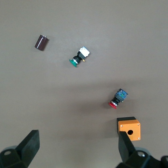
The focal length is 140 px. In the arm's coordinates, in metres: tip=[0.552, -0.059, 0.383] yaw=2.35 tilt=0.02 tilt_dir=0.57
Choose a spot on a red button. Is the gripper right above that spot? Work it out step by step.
Red button: pixel (117, 98)
Spot straight below the gripper: (85, 86)
Gap right in the image ≈ 0.125 m
Gap up in the image ≈ -0.047 m
Image right, in the arm's axes = (cos(yaw), sin(yaw)) = (cos(2.35), sin(2.35)) = (-0.703, 0.711)
Image up, in the arm's axes = (-sin(yaw), cos(yaw)) = (-0.711, -0.703)
Move = gap right · image right + gap up · image up = 0.125 · (-0.703, 0.711) + (-0.047) · (-0.711, -0.703) = (-0.054, 0.122) m
Goal = tip + move = (0.552, -0.059) + (-0.054, 0.122) = (0.498, 0.063) m
Distance to move = √((-0.054)² + 0.122²) = 0.133 m
Lined up (within 0.02 m)? 0.133 ≥ 0.02, so no
